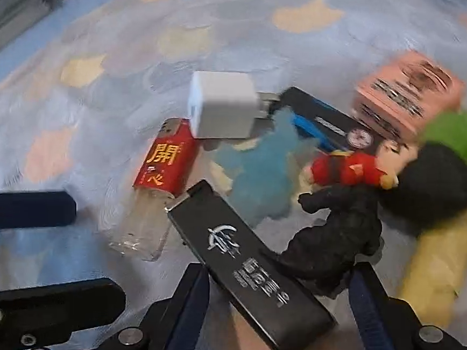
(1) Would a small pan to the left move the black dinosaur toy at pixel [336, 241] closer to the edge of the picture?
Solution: yes
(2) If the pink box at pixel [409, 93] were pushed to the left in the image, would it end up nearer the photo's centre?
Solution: yes
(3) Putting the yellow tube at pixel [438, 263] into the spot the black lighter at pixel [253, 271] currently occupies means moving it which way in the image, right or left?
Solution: left
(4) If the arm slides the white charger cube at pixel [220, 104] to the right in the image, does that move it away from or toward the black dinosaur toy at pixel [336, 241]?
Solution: toward
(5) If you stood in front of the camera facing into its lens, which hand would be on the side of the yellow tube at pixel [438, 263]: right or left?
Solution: left
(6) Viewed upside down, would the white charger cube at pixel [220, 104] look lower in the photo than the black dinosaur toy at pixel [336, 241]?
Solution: yes
